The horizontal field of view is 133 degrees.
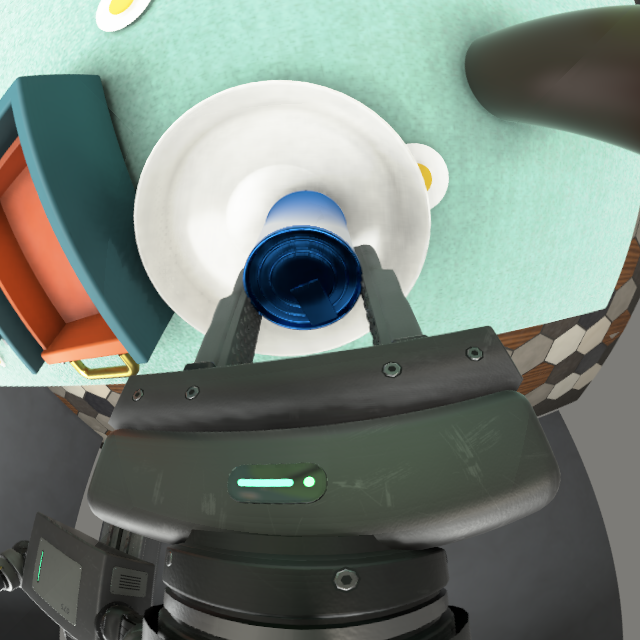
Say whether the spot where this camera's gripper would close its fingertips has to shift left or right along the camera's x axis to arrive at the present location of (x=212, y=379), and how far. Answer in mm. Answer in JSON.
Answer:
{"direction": "left", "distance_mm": 22}

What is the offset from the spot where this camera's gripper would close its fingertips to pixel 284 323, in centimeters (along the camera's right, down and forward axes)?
(-1.1, 2.9, -1.4)

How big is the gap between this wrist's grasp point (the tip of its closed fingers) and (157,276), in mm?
104

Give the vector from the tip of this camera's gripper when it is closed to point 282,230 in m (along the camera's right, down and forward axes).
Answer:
(-0.008, -0.008, -0.046)

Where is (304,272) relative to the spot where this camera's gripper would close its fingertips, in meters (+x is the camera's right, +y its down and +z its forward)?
(0.000, 0.006, -0.029)

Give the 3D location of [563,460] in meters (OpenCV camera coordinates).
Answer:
(2.433, 1.404, 1.731)

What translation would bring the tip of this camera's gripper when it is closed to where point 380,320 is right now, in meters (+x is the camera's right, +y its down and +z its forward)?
(0.027, 0.028, -0.057)

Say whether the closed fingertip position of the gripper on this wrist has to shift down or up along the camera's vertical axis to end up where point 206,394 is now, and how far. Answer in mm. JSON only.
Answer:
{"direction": "down", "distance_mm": 46}

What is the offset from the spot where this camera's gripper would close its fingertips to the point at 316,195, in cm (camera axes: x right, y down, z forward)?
(0.4, -4.6, 0.2)

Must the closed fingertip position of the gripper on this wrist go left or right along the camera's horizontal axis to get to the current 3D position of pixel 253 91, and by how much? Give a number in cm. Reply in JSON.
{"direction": "left", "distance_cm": 2.6}

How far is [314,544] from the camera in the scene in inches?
1.24

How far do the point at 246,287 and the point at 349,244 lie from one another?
5.0cm

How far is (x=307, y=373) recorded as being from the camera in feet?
0.210

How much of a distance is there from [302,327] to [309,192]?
0.083 metres

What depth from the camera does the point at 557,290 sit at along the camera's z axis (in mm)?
229

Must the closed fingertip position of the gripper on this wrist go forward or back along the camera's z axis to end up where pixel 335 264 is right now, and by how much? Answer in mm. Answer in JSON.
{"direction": "back", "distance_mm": 31}

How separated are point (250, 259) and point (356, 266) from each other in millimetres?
46

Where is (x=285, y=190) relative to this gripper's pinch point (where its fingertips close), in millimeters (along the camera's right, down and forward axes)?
(-17, -59, 19)

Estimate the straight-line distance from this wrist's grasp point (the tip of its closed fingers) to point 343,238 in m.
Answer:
0.040

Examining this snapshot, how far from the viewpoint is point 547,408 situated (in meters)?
2.066
